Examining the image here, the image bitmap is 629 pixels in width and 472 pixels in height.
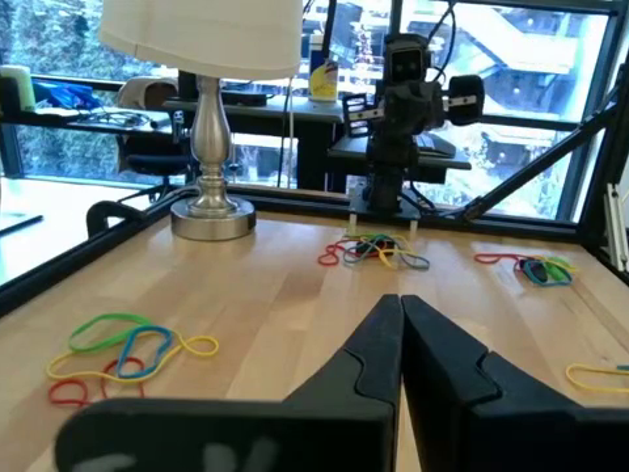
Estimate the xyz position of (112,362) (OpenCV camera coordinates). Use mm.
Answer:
(-170, 107, 371)

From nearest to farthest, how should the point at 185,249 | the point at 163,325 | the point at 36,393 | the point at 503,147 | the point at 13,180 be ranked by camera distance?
the point at 36,393 < the point at 163,325 < the point at 185,249 < the point at 503,147 < the point at 13,180

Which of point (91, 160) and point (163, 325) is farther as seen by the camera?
point (91, 160)

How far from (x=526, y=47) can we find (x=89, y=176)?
367.6cm

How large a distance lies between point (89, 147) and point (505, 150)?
3.43 meters

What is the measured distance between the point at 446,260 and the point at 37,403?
1.639 feet

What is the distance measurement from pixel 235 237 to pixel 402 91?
0.32 metres

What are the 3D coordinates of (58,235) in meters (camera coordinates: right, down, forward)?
(-1.679, -0.003, 2.916)

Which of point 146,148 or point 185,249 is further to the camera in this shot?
point 146,148

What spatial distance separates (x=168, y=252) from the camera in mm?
591

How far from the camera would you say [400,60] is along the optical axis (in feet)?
1.84

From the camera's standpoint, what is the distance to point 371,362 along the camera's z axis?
0.07m

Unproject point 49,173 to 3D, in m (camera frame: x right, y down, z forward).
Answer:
(-2.222, -0.523, 3.735)

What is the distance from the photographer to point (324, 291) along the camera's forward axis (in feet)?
1.67

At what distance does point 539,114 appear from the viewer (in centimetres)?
332.0

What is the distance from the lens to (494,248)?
2.201 ft

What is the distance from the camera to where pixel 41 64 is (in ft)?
10.57

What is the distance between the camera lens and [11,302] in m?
0.44

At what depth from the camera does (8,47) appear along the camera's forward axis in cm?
320.5

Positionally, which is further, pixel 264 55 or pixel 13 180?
pixel 13 180

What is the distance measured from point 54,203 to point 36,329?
3542mm

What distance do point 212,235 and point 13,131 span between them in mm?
3863

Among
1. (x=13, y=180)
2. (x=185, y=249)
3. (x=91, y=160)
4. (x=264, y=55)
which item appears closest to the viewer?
(x=264, y=55)
